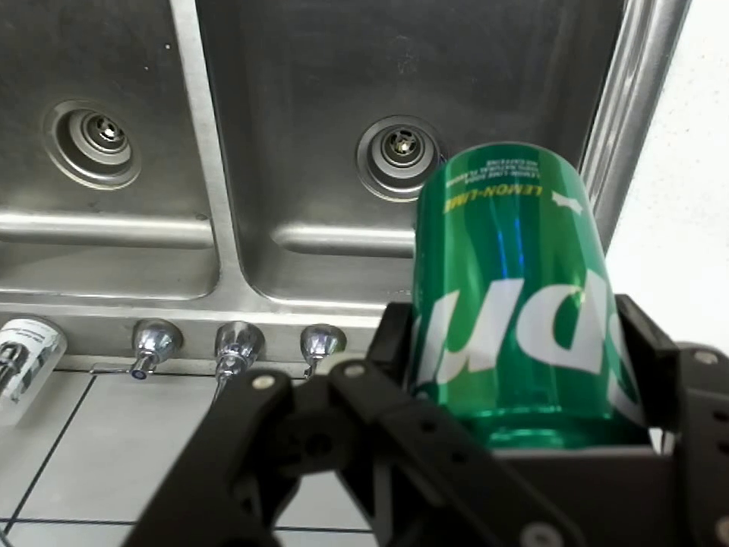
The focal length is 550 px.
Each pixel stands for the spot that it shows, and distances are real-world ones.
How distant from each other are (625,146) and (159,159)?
1.771 ft

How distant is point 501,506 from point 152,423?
2.290ft

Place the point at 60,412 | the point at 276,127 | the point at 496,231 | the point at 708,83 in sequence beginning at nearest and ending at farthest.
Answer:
the point at 496,231 → the point at 708,83 → the point at 276,127 → the point at 60,412

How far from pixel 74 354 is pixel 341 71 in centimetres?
48.8

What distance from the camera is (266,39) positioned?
0.60 meters

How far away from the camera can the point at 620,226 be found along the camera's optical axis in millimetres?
574

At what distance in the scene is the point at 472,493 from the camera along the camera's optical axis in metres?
0.08

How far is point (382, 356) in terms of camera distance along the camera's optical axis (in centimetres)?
13.5

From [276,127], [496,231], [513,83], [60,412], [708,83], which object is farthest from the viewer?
[60,412]

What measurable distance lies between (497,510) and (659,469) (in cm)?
3.3

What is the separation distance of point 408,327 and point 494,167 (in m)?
0.05

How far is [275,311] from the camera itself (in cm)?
68.0

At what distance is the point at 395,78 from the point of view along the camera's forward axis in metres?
0.62

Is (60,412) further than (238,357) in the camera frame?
Yes

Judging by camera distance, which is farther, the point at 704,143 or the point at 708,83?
the point at 704,143

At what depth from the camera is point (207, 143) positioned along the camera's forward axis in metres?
0.55

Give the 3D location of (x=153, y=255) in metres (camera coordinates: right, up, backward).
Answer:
(-0.269, 0.023, -0.731)

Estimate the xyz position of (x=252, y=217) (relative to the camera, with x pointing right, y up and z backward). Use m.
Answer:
(-0.132, 0.066, -0.667)

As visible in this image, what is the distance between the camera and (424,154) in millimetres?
713

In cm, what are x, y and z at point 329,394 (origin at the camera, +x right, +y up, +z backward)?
(-0.7, -2.6, -12.1)

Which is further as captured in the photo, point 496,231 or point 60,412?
point 60,412

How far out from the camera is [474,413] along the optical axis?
119mm

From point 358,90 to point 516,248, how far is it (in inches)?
21.07
